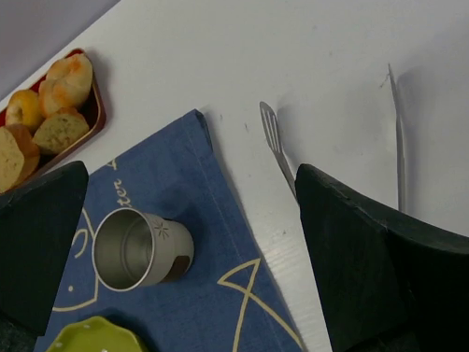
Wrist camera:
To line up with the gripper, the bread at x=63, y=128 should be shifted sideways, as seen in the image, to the right.
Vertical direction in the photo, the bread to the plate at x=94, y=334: down.
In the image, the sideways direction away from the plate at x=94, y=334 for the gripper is right.
